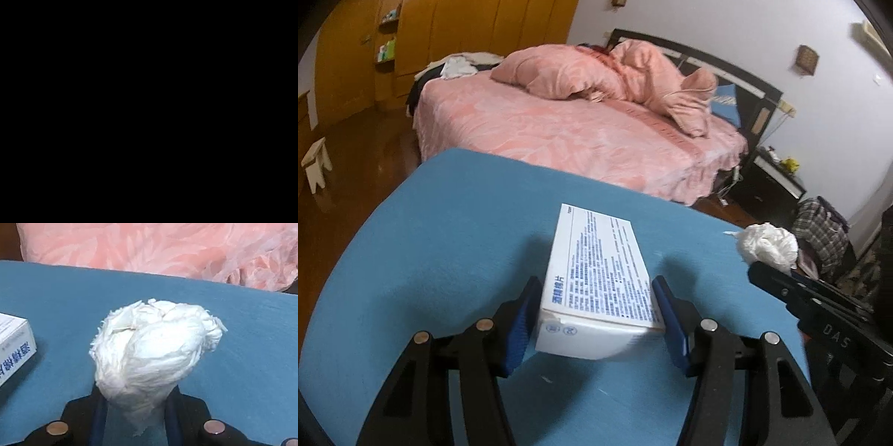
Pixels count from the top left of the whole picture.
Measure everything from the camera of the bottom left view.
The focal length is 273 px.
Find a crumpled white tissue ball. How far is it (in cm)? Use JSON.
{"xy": [156, 346], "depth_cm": 9.2}
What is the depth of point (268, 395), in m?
0.171
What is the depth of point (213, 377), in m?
0.193
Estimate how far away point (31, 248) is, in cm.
56.1
